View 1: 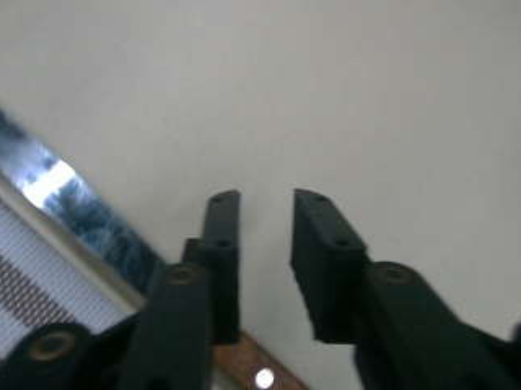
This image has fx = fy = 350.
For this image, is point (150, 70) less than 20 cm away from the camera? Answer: Yep
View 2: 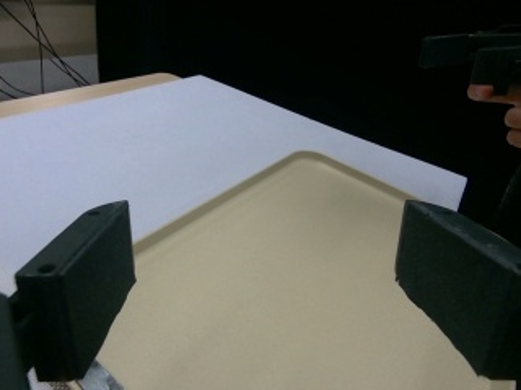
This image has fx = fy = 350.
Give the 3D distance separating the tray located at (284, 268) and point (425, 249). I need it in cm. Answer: About 22.0 cm
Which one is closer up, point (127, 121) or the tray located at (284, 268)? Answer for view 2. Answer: The tray located at (284, 268)
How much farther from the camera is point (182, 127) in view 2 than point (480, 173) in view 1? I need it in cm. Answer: 30.7 cm
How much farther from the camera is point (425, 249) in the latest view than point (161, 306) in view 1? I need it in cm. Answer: 2.7 cm
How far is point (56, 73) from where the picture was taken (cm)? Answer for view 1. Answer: About 13.8 cm
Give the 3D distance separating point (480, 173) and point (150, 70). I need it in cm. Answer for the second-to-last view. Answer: About 18.1 cm
